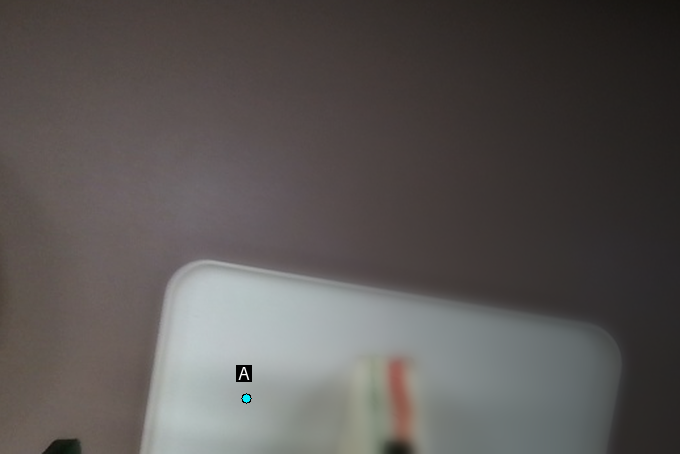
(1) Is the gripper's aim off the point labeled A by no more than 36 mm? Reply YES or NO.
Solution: NO
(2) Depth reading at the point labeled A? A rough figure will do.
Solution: roughly 421 mm
